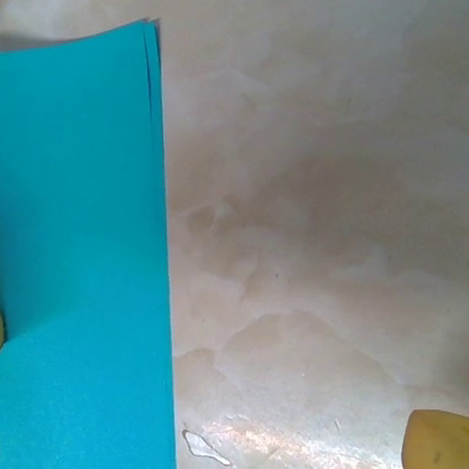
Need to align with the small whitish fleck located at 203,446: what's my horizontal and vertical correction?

1 mm to the right, 43 mm down

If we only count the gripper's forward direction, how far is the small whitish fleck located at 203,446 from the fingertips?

37 mm

